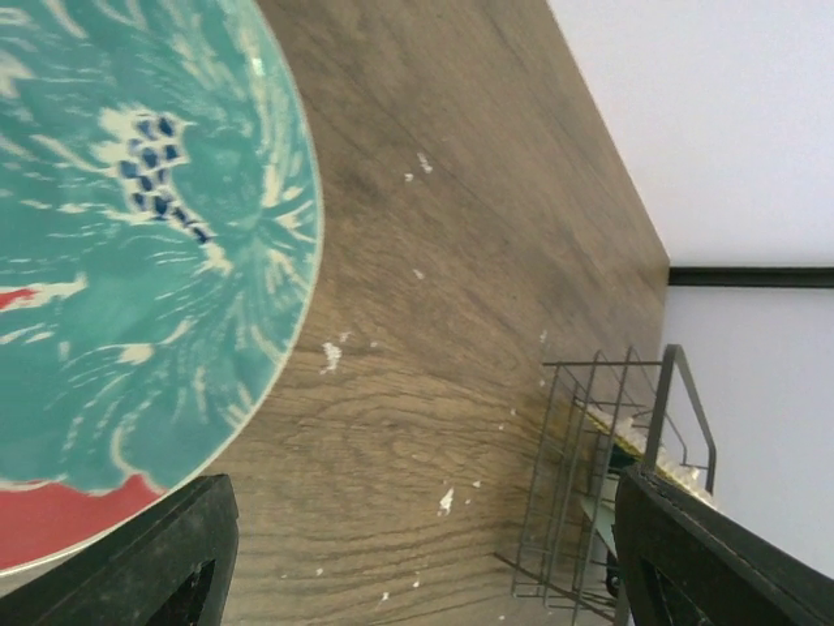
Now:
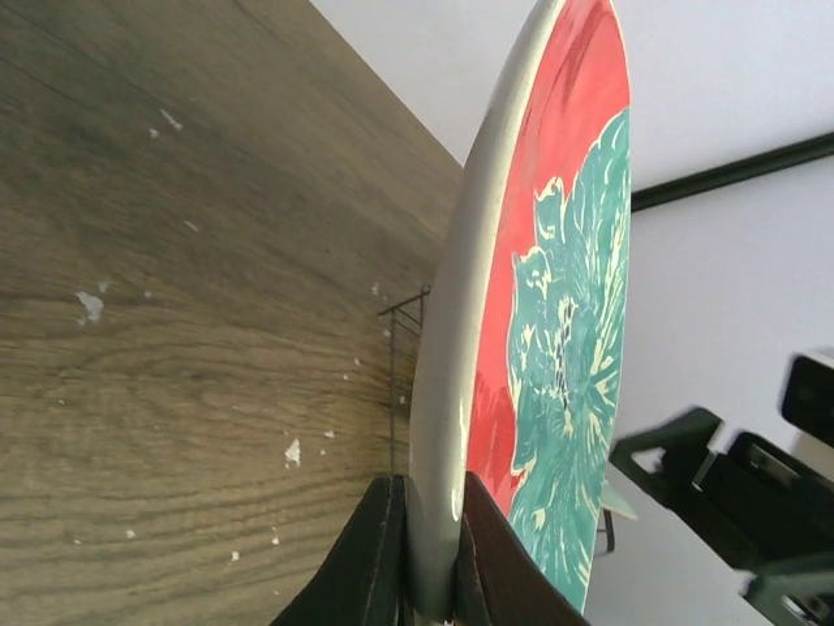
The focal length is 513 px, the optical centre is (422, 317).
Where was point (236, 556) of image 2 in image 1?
[386, 596]
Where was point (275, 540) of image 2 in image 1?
[416, 583]
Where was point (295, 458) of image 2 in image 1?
[446, 506]
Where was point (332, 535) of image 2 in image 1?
[458, 581]
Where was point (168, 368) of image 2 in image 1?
[374, 417]
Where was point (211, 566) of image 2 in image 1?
[367, 604]
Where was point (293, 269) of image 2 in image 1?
[485, 317]
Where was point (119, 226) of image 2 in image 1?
[366, 276]
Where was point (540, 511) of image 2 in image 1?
out of view
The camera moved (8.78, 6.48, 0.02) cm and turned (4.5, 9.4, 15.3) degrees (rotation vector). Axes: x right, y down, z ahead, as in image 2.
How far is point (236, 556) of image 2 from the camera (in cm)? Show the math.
Match in image 1: (386, 596)
Lens distortion: small
Corrected for the turn = (386, 596) rotated by (-4.5, -9.4, -15.3) degrees = (383, 666)
Disparity in x = 383 − 236 = 147 px
Pixels from centre = 383 − 422 = -39 px
Depth = (focal length × move right − pixels from centre × move ahead) ÷ disparity = (513 × 8.78 − (-39) × 0.02) ÷ 147 = (4504.14 − (-0.78)) ÷ 147 = 4504.92 ÷ 147 = 30.6 cm
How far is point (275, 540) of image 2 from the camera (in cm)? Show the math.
Match in image 1: (416, 583)
Lens distortion: small
Corrected for the turn = (416, 583) rotated by (-4.5, -9.4, -15.3) degrees = (410, 640)
Disparity in x = 410 − 275 = 135 px
Pixels from centre = 410 − 422 = -12 px
Depth = (focal length × move right − pixels from centre × move ahead) ÷ disparity = (513 × 8.78 − (-12) × 0.02) ÷ 135 = (4504.14 − (-0.24)) ÷ 135 = 4504.38 ÷ 135 = 33.4 cm
